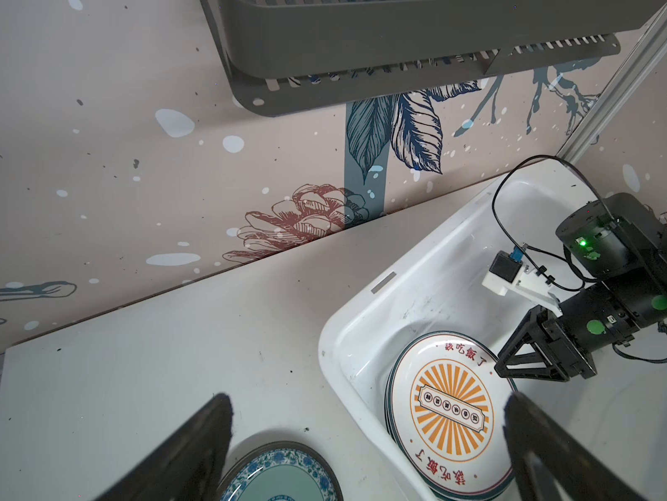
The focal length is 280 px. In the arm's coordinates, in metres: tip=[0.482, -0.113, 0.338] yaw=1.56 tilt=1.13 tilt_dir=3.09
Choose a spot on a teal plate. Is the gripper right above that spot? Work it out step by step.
Teal plate: at (281, 472)
Spot straight below the gripper: (340, 461)
Offset right in the picture ≈ -0.069 m
Offset up in the picture ≈ -0.011 m
Picture right, in the arm's axes = (cos(yaw), sin(yaw)) = (cos(1.56), sin(1.56)) = (0.011, 1.000)
Picture up, in the arm's axes = (-sin(yaw), cos(yaw)) = (-1.000, 0.011)
Move = offset right × picture right + offset up × picture up = -0.069 × (0.011, 1.000) + (-0.011) × (-1.000, 0.011) = (0.010, -0.069) m
Goal = tip + move = (0.482, -0.113) + (0.010, -0.069) = (0.492, -0.182) m
Length of the move = √(0.010² + (-0.069)²) = 0.070 m
Lined up (within 0.02 m)? 0.070 ≥ 0.02, so no
